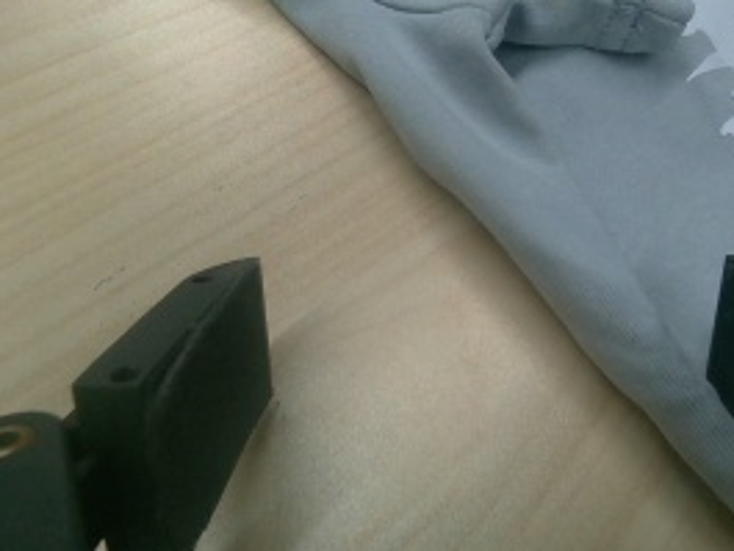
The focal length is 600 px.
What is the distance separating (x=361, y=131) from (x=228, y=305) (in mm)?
69

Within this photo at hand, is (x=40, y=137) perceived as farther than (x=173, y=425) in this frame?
Yes

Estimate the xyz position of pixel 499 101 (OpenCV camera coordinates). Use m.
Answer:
(0.028, -0.037, 0.125)

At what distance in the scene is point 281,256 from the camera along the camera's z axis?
0.123 m

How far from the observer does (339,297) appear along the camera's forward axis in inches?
4.64

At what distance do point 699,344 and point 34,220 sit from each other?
0.129 metres

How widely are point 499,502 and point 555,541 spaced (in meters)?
0.010

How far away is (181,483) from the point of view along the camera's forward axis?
0.233 feet

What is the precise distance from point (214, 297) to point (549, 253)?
0.060 m

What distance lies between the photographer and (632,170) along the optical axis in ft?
0.413

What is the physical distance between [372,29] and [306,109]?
0.079 ft

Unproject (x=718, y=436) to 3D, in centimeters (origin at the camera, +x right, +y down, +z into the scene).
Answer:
(5.2, 2.4, 8.4)

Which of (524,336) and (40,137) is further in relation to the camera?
(40,137)

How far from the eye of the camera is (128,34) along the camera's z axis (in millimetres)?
157

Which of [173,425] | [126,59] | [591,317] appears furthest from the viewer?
[126,59]

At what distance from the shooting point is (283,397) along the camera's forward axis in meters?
0.109

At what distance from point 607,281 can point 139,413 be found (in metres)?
0.069

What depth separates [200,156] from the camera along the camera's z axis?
136mm

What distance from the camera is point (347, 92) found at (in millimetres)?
145

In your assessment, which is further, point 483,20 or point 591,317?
point 483,20

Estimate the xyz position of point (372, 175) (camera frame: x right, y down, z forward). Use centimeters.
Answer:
(0.2, -2.2, 13.2)

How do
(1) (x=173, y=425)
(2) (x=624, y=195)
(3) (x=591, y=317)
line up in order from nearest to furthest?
1. (1) (x=173, y=425)
2. (3) (x=591, y=317)
3. (2) (x=624, y=195)

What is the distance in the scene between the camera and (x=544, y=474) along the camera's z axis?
10.0cm
